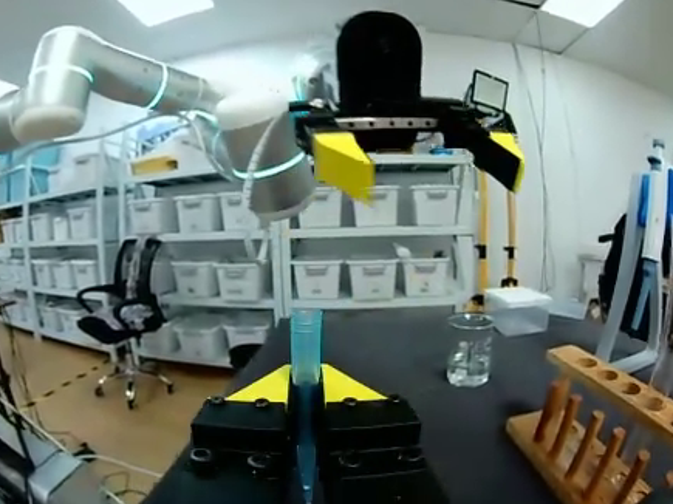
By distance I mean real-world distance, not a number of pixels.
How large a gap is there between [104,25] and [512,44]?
348.6 cm

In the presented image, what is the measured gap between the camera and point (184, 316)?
2.19 meters

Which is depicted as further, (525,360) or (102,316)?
(102,316)

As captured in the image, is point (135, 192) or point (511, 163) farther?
point (135, 192)

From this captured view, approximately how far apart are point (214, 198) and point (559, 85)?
10.187 feet

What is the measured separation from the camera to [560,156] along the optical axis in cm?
224.4

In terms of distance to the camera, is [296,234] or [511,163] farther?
[296,234]

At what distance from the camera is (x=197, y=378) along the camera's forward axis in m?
1.91

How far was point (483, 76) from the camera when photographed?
1494mm

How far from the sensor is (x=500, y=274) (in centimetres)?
227.3

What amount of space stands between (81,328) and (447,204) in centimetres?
229.1

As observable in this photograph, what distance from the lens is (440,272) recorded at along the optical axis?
183.1cm

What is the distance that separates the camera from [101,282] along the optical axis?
6.371 ft

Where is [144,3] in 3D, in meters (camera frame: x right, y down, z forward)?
(-1.283, -1.742, 1.473)

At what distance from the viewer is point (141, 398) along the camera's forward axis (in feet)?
5.02

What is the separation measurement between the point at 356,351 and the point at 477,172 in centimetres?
154.3

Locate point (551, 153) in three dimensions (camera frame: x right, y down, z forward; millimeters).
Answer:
(1846, -817, 2246)

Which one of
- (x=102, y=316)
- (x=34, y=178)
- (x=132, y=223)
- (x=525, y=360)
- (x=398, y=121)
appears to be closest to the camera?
(x=398, y=121)

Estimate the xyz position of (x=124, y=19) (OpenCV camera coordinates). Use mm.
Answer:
(-1582, -1815, 1627)

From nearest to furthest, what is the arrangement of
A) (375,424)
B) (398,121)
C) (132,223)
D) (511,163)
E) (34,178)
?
(375,424) → (511,163) → (398,121) → (132,223) → (34,178)

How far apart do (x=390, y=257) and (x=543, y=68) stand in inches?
92.15

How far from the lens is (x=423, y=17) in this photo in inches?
80.72

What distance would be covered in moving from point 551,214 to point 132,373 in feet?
10.71
